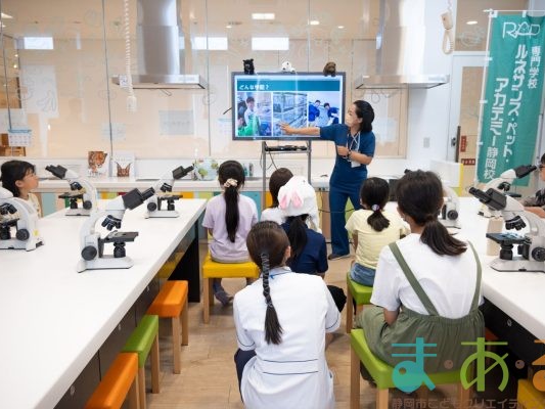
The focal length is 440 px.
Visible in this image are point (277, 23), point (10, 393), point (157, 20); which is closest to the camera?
point (10, 393)

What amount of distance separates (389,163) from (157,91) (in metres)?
2.91

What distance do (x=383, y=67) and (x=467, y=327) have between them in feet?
12.0

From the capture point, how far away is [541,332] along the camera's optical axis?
136cm

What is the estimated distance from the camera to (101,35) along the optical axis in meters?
5.20

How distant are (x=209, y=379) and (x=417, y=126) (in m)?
3.97

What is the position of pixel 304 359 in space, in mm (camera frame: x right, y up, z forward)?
(104, -507, 1451)

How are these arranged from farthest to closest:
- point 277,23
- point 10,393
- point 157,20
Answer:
point 277,23 → point 157,20 → point 10,393

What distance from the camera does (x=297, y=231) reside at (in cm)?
232

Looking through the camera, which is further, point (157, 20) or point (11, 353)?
point (157, 20)

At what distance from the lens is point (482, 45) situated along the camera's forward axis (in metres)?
5.20

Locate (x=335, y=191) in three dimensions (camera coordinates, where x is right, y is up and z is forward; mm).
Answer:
(612, 124, 4279)

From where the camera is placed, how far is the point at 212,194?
4831 millimetres

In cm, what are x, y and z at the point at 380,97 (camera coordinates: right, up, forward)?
(128, 127, 525)

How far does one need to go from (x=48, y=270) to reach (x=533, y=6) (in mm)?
5892

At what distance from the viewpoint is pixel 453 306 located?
4.98ft

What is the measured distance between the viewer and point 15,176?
108 inches

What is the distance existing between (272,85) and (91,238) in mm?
2895

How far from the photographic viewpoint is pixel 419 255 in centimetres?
152

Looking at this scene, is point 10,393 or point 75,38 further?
point 75,38

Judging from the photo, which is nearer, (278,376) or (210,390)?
(278,376)

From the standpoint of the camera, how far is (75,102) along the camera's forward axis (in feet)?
17.4

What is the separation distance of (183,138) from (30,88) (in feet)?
6.23
